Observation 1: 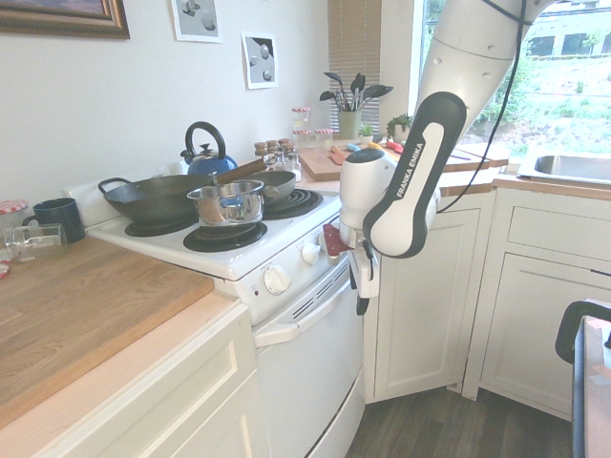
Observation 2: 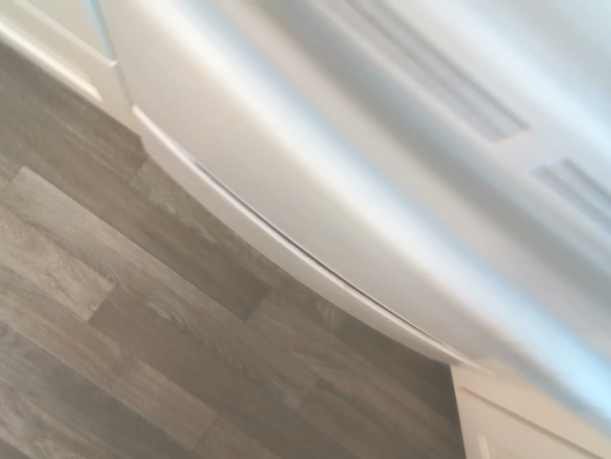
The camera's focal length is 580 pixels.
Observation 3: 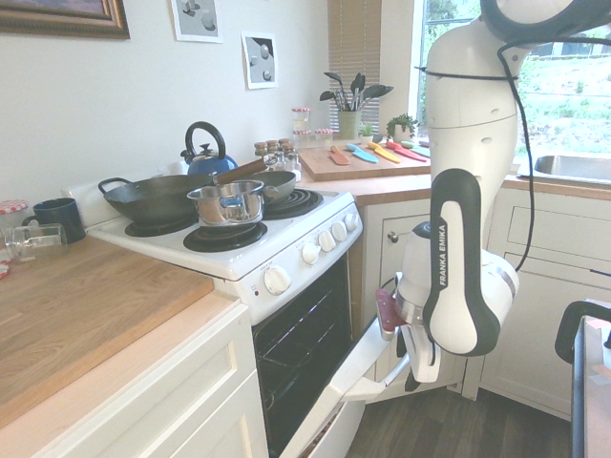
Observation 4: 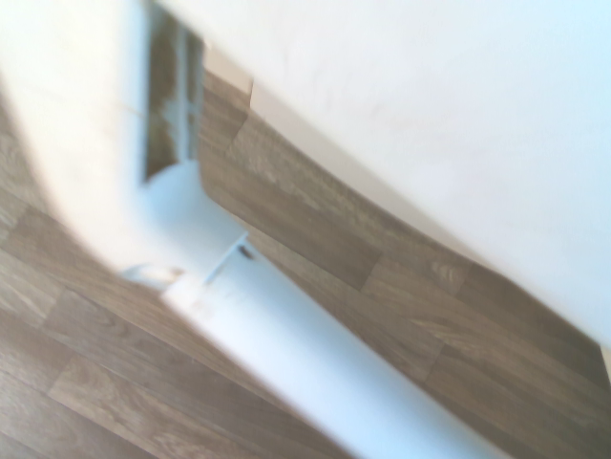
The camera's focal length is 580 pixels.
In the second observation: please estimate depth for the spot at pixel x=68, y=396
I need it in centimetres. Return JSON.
{"result_cm": 83.4}

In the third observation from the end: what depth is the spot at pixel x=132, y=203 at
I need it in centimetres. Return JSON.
{"result_cm": 85.9}

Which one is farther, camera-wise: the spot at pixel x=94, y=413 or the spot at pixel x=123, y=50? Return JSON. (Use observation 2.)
{"result": "spot at pixel x=94, y=413"}

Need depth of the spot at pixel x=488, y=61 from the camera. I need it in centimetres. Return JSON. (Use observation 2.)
{"result_cm": 14.7}

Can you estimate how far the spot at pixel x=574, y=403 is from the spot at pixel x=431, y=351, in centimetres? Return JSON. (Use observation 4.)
{"result_cm": 23.1}

